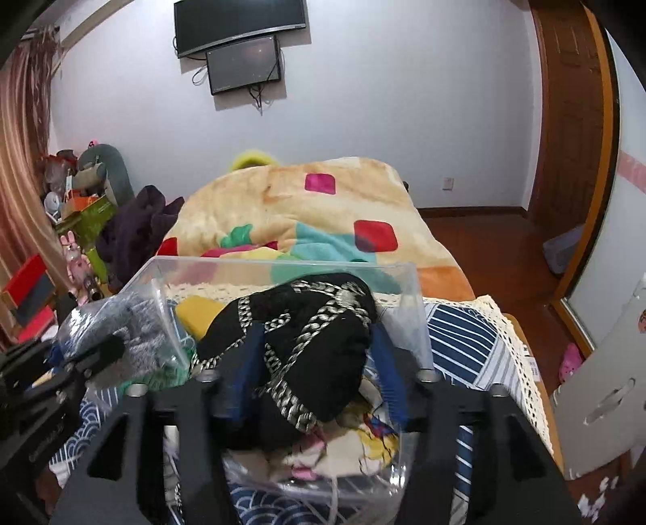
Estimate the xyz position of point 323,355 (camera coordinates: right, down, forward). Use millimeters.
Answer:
(3, 37, 102)

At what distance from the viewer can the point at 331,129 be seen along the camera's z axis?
126.3 centimetres

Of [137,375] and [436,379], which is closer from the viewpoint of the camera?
[436,379]

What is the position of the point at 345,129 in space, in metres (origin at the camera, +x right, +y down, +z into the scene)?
(0.166, -0.793, 1.269)

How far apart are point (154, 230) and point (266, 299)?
65.0cm

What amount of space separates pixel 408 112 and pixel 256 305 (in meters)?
1.53

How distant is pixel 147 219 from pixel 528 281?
1779 millimetres

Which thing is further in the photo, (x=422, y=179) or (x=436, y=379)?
(x=422, y=179)

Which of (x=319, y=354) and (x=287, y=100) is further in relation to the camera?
(x=287, y=100)

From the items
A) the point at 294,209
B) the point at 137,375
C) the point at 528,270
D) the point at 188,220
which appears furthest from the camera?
the point at 528,270

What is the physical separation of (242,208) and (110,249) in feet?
1.74

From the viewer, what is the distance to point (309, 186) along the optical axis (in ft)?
2.10

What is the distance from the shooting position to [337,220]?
0.52m

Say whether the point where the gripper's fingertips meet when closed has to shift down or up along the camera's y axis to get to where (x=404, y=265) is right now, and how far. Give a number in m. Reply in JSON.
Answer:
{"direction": "up", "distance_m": 0.039}

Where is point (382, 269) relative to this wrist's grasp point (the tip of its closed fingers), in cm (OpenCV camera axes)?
(4.9, -3.5, 5.5)

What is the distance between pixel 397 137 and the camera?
129.9 centimetres

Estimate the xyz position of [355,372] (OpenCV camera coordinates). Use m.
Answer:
(0.018, 0.048, 0.107)

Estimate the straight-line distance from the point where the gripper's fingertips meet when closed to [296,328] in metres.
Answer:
0.02

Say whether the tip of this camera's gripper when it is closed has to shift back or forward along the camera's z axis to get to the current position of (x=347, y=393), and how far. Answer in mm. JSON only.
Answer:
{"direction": "back", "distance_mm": 27}

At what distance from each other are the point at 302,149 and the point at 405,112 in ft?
2.17

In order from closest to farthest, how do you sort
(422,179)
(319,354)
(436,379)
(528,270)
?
(436,379) < (319,354) < (528,270) < (422,179)

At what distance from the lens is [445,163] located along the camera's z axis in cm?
139.6

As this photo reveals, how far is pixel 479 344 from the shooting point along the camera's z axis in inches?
6.97

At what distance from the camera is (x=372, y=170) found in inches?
27.65

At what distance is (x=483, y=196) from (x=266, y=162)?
5.178ft

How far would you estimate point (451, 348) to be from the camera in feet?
0.60

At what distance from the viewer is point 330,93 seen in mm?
1128
